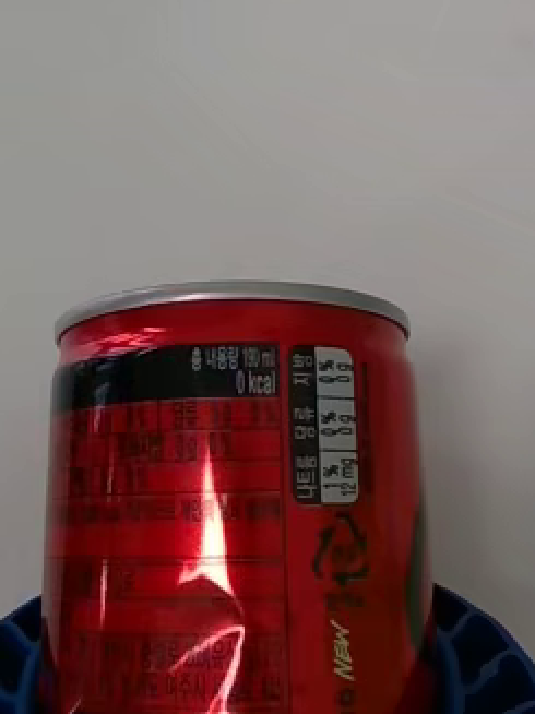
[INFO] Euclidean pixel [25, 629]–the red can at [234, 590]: 4.2cm
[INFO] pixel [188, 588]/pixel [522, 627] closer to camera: Pixel [188, 588]
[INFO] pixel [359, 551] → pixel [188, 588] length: 2.1cm
